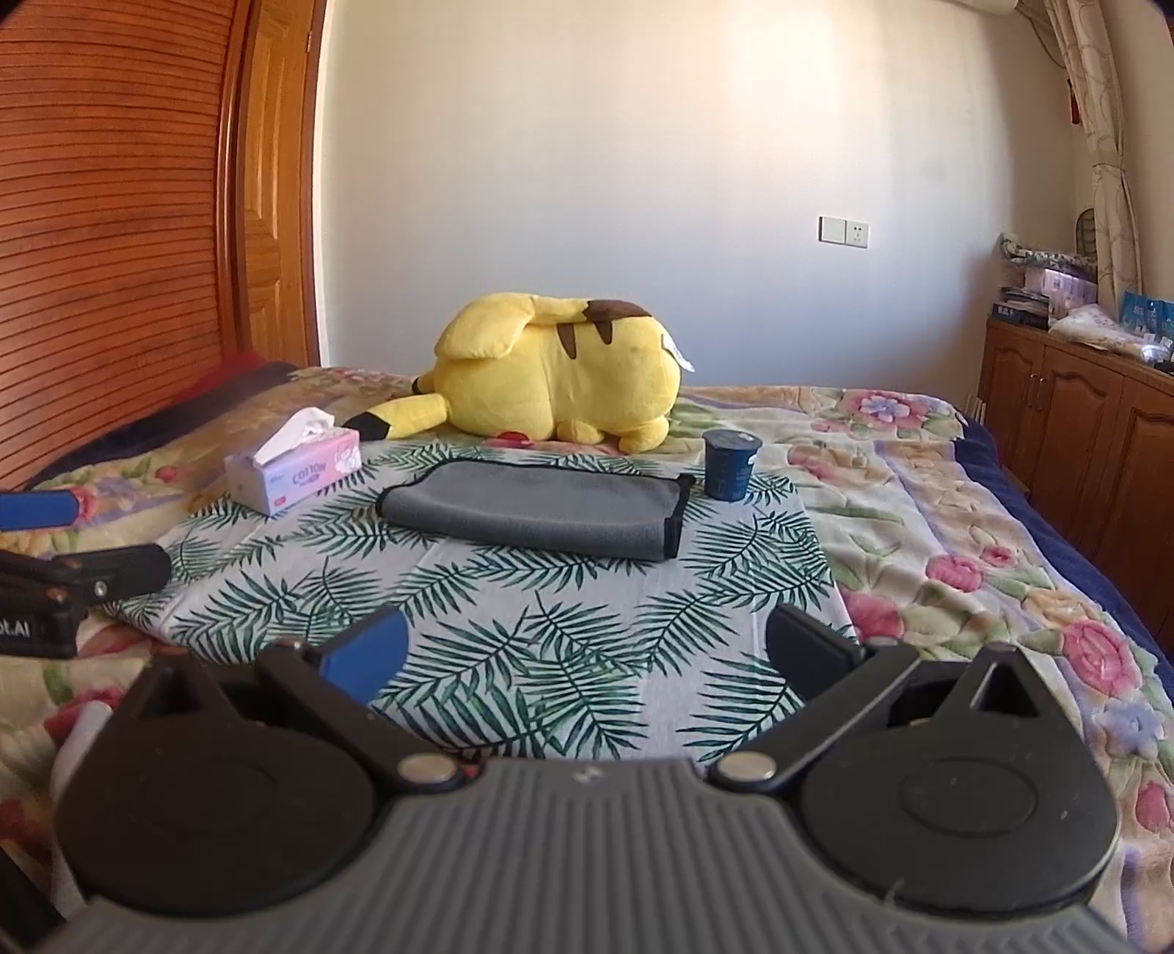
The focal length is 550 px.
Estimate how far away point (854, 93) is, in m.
1.26
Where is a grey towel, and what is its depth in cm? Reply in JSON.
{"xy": [515, 505], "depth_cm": 53.3}
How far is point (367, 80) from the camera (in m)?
1.49
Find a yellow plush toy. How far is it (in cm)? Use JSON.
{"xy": [577, 369], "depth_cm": 77.6}
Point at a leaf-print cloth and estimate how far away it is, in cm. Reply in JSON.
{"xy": [540, 654], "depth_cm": 35.1}
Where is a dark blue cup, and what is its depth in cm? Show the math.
Location: (731, 452)
Endpoints: (705, 465), (752, 465)
Span in pixels = 752 − 705 = 47 px
True span ≈ 5.1 cm
Distance = focal length × true span ÷ span in pixels = 550 × 5.1 ÷ 47 = 59.7 cm
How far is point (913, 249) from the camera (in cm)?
142.5
